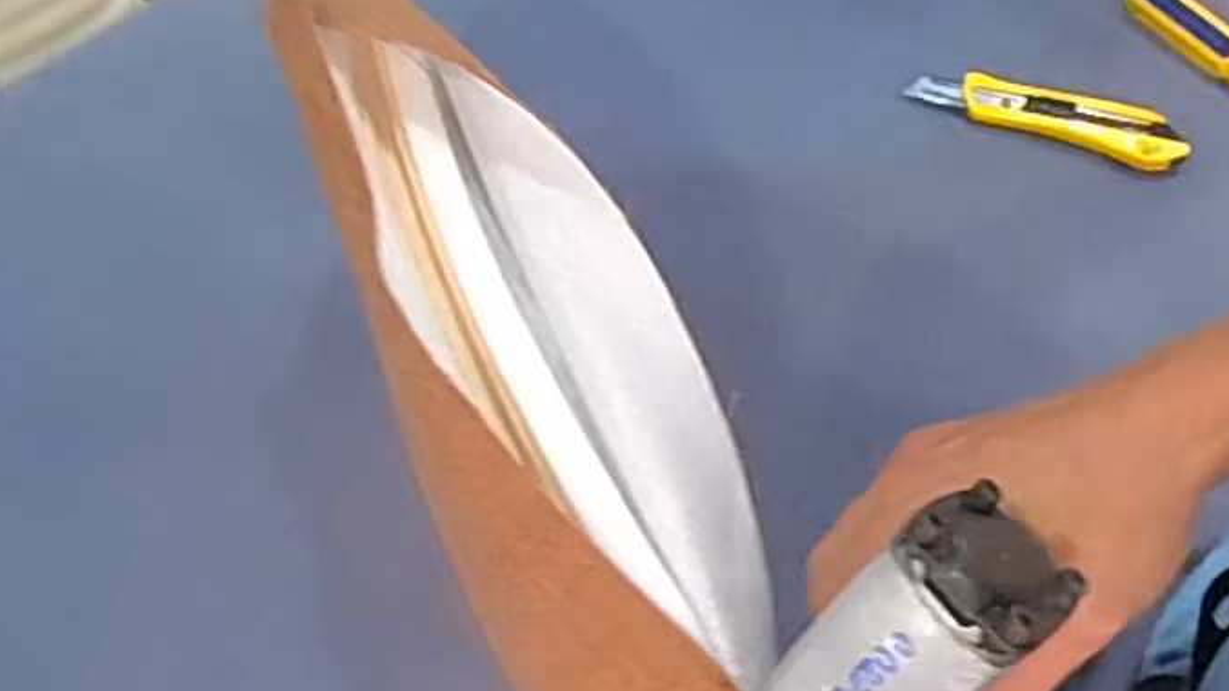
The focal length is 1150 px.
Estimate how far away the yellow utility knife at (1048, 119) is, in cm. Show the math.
Edges: (925, 75), (1191, 154)
True span across the view ≈ 17.2 cm
Span in pixels = √((1191 − 925)² + (154 − 75)²) = 277 px
Depth = focal length × true span ÷ span in pixels = 1150 × 17.2 ÷ 277 = 71.4 cm
